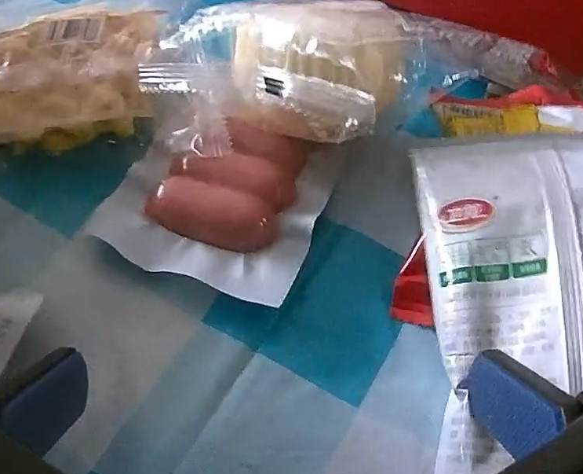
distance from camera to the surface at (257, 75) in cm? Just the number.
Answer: 17.7
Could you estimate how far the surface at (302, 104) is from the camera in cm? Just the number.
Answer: 17.1
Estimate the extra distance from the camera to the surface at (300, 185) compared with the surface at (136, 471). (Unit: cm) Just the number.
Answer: 5.2
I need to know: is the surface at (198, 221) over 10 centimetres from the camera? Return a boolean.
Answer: true
